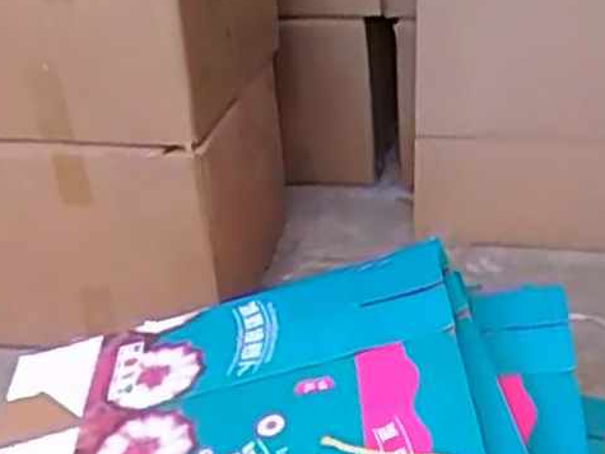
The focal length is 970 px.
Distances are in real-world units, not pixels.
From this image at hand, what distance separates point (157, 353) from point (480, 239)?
2.679 ft

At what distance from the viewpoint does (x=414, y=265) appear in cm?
97.6

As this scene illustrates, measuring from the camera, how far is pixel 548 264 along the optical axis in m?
1.558

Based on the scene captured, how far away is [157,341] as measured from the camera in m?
1.011

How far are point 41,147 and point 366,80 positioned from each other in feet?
2.331

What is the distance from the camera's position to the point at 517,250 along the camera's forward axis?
5.156 feet

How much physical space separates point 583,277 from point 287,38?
28.62 inches

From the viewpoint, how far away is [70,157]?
1.301 meters

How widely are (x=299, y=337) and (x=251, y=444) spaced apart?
0.428ft

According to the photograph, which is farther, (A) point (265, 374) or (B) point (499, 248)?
(B) point (499, 248)

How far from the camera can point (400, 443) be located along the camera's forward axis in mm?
787

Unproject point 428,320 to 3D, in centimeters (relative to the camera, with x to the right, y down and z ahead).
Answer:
(11.7, 8.7, 89.7)

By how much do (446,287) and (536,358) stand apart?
109mm

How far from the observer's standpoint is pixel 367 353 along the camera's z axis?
2.920 feet

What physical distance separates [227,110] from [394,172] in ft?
1.756

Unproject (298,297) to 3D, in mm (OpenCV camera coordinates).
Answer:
(-4, 73, 999)

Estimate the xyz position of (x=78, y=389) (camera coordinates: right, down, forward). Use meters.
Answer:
(-0.236, 0.172, 1.051)

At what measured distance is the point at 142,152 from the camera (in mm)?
1255

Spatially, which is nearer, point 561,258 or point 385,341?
point 385,341

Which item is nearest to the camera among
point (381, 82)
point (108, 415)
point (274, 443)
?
point (274, 443)

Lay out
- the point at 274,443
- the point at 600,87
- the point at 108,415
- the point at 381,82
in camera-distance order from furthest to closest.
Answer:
the point at 381,82, the point at 600,87, the point at 108,415, the point at 274,443

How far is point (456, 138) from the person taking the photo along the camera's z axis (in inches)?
62.29

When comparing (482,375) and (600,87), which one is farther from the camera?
(600,87)
